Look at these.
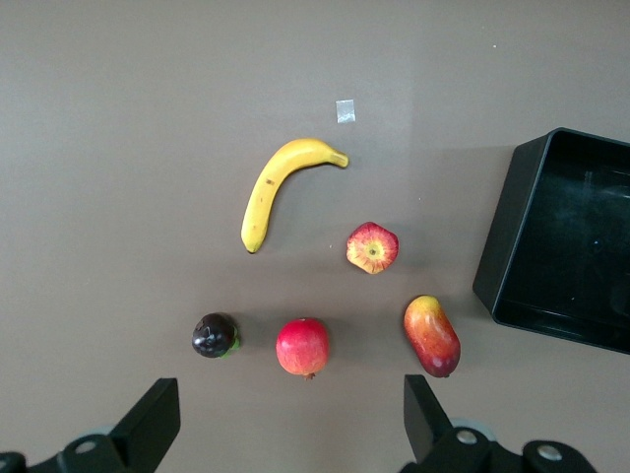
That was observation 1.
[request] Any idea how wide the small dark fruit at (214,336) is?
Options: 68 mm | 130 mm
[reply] 68 mm
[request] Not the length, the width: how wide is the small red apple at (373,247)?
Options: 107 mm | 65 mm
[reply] 65 mm
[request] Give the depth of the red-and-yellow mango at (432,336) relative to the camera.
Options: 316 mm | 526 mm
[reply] 526 mm
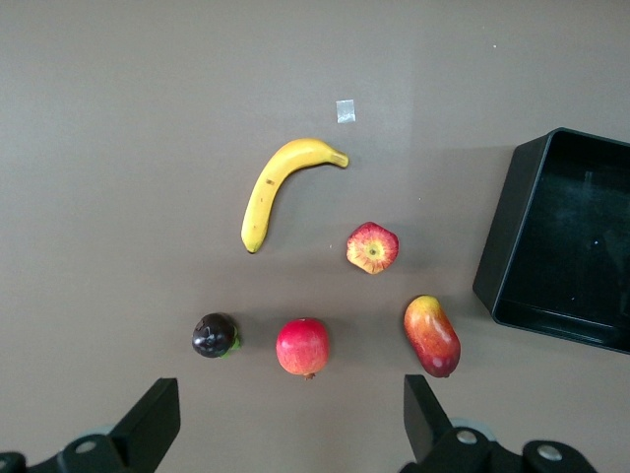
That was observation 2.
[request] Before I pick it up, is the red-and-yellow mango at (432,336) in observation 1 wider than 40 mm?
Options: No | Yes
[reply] Yes
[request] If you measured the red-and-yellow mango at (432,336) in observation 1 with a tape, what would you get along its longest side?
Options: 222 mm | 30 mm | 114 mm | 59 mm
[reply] 114 mm
